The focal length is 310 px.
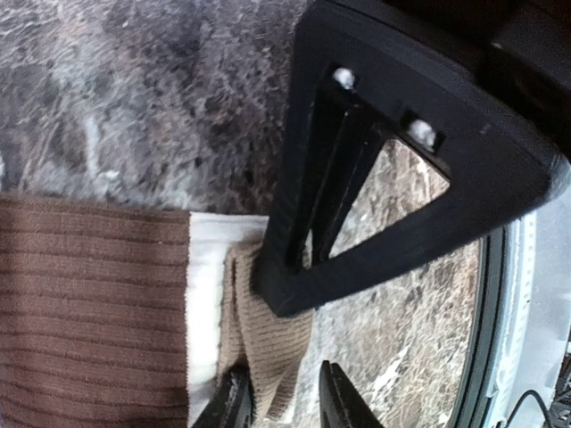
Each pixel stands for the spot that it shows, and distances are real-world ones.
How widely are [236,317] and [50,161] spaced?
0.241 feet

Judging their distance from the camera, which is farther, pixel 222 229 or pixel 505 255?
pixel 505 255

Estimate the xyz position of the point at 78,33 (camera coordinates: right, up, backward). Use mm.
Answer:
(-64, 58, -72)

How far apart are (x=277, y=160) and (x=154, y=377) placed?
0.265 feet

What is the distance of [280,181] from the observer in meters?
0.08

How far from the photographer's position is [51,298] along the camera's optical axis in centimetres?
6.8

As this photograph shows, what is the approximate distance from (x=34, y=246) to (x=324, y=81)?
88 millimetres

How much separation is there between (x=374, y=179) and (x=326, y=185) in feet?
0.15

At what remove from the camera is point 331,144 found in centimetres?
7.9

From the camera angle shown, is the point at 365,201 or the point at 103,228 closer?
the point at 103,228

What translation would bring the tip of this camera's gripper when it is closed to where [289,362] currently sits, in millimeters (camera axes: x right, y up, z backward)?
(2, 1, -10)

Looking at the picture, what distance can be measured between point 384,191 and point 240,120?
2.66 inches

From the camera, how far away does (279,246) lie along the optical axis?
86 mm

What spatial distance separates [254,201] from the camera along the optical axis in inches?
3.91

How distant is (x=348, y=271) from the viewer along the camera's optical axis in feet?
0.23

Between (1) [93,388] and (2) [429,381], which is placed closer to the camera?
(1) [93,388]

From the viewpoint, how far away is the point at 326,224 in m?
0.09

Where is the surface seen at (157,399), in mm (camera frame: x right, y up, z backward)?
(-37, -57, -78)

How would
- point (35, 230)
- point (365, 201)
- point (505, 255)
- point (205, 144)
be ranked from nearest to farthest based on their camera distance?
point (35, 230) < point (205, 144) < point (365, 201) < point (505, 255)

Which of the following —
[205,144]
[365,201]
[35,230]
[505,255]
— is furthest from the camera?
[505,255]

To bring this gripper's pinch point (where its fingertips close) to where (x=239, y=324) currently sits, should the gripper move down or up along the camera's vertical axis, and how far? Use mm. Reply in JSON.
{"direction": "up", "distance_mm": 20}

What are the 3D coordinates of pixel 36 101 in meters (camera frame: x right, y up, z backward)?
(-0.073, 0.034, -0.067)

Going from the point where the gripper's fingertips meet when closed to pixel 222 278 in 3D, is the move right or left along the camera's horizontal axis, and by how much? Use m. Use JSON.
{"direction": "left", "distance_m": 0.019}

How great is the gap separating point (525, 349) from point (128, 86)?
38.0 centimetres

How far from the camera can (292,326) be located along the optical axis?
10.3cm

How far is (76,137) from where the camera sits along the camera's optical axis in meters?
0.07

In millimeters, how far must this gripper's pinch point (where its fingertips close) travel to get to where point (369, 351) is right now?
49
